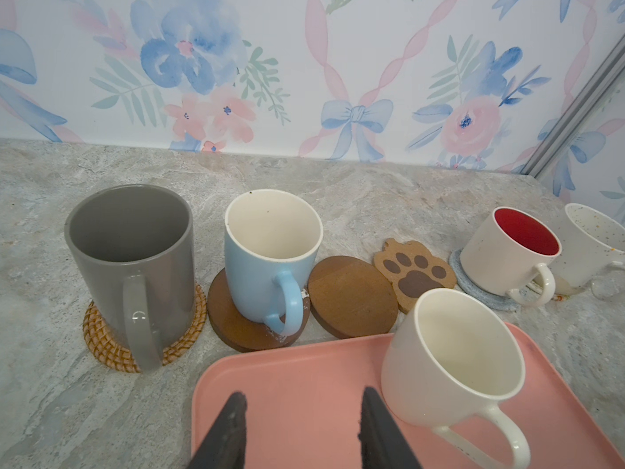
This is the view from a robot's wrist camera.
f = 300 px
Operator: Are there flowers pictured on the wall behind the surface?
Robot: Yes, there are.
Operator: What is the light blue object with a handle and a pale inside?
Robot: It is a mug.
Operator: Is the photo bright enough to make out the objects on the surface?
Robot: Yes, the scene is evenly lit and the objects are easy to make out.
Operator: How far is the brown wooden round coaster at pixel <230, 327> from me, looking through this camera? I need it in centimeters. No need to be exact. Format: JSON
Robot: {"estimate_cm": 29}
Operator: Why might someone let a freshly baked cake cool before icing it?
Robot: So the icing doesn't melt
